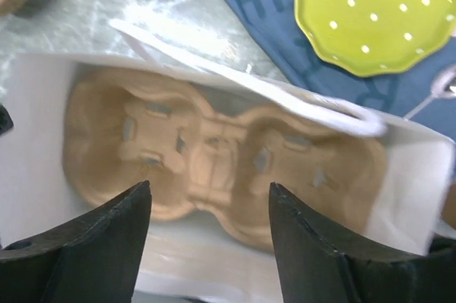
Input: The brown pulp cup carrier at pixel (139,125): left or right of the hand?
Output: left
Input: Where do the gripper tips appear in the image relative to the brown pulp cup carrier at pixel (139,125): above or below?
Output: below
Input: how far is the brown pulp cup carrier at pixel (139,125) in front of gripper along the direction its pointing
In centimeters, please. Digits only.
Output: 9.8
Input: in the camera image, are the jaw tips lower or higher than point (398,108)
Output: lower
